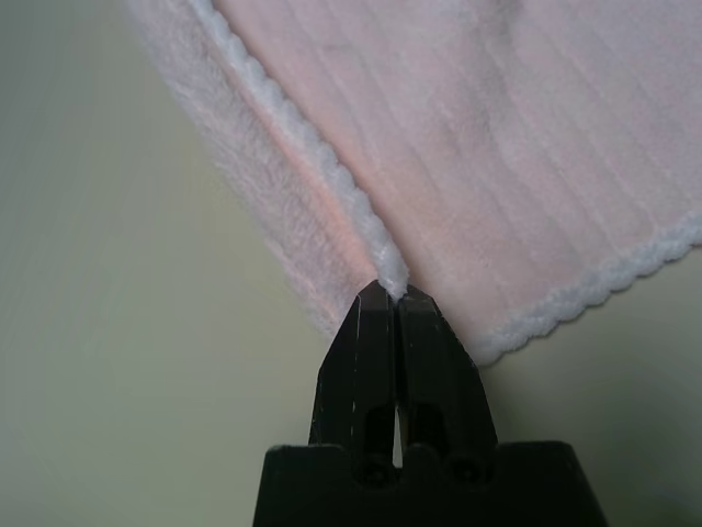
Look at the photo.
Estimate the camera's range to point 199,378. Report lengths in centimeters. Just the number.
14.3

how far between point 465,181 and point 622,42
Report lengths in centimeters. Just the number.
7.7

Please compute the straight-line distance between point 451,195 and point 501,295. Report lengths in centimeters. Just the number.
3.7

Find the depth of point 646,331. Report lengths in centimeters. Just the number.
13.3

Can you tell how far point 501,295 is from the camera (centimeters)? Just the number.
13.9

Distance of point 646,331 relative to point 199,378 (centimeters)? Just the number.
14.4

How far back from the lens is point 622,42 (centimeters)? Just the number.
15.2

